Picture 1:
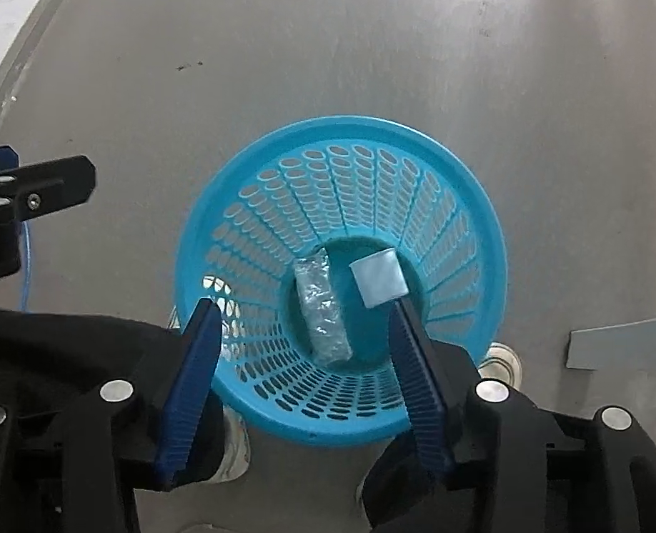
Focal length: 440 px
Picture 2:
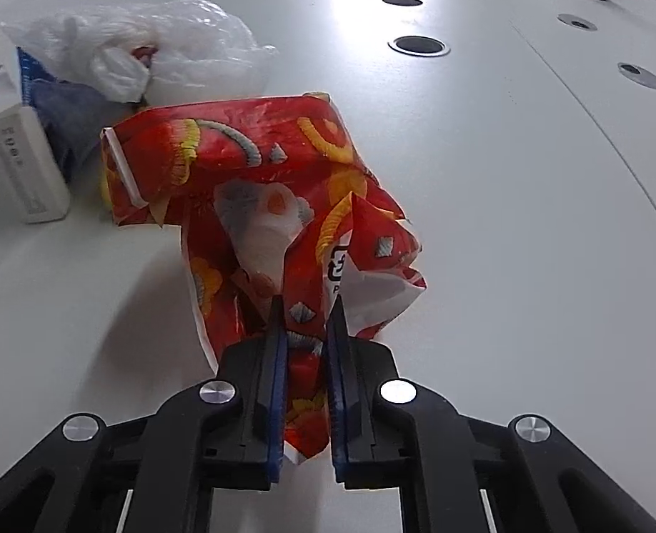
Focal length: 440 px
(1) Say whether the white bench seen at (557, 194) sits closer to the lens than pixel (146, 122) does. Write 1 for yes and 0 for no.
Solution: 0
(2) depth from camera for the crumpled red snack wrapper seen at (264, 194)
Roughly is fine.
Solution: 12 cm
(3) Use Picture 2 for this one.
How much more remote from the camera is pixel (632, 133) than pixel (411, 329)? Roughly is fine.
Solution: 11 cm
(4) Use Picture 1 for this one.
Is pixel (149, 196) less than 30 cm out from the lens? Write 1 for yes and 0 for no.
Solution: 0
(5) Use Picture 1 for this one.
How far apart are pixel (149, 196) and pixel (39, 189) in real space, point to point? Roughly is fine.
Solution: 55 cm
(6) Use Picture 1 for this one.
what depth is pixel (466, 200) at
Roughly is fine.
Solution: 33 cm
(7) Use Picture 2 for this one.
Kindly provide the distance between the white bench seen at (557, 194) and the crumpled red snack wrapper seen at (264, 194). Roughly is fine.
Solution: 20 cm
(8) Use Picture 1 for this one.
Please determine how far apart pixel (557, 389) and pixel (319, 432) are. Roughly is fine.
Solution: 37 cm
